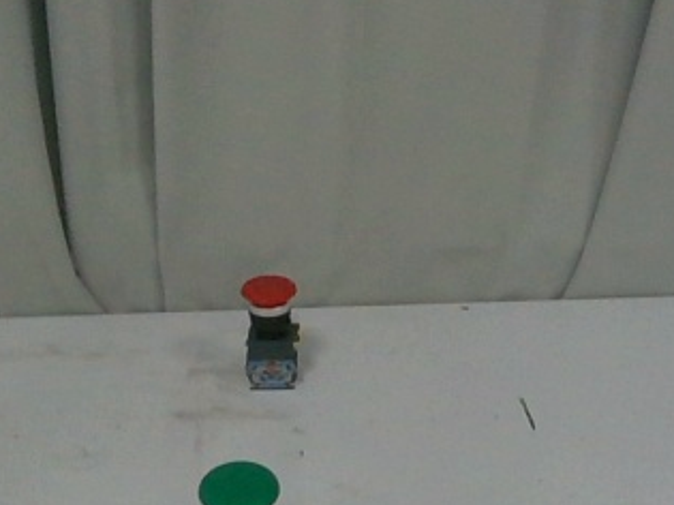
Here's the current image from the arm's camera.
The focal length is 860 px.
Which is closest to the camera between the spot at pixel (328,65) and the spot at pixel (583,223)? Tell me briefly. That's the spot at pixel (328,65).
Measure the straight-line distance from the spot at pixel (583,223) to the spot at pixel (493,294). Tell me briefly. Estimated: 8.9 centimeters.
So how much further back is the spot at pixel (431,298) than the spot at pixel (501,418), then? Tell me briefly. That's about 13.8 centimeters.
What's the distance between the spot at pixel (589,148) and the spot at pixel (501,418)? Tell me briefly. roughly 22.2 centimeters
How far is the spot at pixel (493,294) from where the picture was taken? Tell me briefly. Around 71.4 centimeters.
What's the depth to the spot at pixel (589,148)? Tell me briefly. It's about 66.3 centimeters away.
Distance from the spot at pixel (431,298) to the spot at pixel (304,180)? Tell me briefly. It's about 15.3 centimeters.
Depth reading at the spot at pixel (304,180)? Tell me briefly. Approximately 64.0 centimeters.
